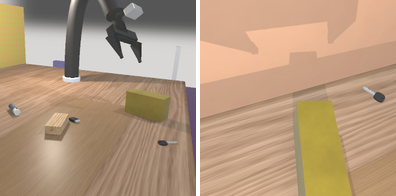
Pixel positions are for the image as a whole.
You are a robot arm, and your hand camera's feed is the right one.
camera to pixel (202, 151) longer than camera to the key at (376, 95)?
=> Nope.
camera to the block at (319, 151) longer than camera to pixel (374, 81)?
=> Nope.
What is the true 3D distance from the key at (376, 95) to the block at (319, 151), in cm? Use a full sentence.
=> Measured point to point, the key at (376, 95) and the block at (319, 151) are 20.8cm apart.
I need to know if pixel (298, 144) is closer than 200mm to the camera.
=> Nope.
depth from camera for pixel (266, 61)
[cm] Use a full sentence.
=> Pixel (266, 61) appears at a camera distance of 54.5cm.
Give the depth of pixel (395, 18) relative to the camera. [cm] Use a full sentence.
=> Seen from the camera, pixel (395, 18) lies at a depth of 61.3cm.
